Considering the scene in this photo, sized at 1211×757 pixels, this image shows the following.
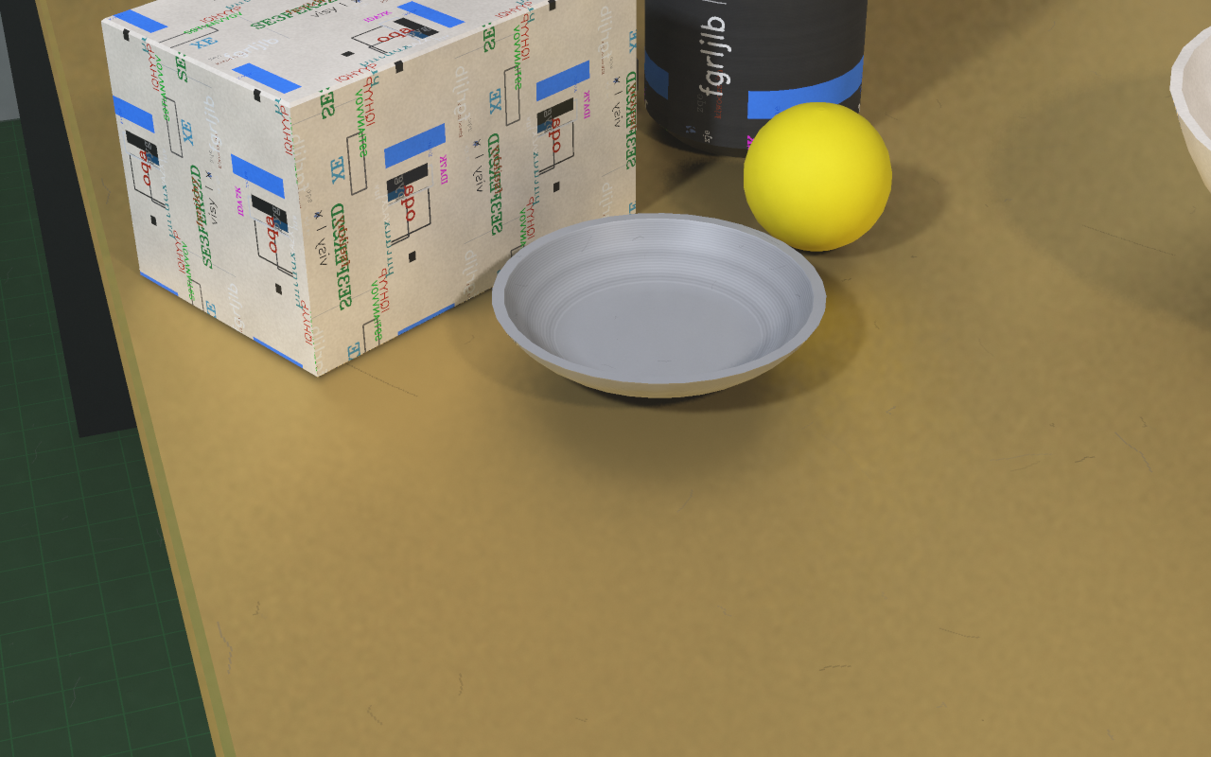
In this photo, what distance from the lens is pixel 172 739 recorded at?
4.887 feet

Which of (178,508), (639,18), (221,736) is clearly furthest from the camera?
(639,18)

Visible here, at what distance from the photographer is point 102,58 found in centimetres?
64.5

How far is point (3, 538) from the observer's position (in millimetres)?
1699

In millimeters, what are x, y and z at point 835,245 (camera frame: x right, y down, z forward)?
(61, -35, 523)

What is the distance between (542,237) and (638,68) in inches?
4.88

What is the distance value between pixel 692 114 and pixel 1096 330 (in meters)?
0.14

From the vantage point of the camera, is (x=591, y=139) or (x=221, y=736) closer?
(x=221, y=736)

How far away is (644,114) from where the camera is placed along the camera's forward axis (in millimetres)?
607

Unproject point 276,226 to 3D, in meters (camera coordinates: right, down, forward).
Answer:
(-0.078, -0.036, 0.467)

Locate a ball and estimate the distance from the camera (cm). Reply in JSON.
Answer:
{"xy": [817, 176], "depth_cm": 50.8}

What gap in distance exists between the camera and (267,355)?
49.2 cm

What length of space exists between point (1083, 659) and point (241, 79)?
22.7cm

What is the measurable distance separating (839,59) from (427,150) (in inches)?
5.76

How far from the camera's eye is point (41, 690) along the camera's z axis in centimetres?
153.7

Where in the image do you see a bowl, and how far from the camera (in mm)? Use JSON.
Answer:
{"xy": [658, 303], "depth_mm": 504}

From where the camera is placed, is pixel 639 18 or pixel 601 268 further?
pixel 639 18

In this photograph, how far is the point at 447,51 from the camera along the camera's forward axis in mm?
472

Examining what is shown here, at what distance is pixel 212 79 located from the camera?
0.46 meters
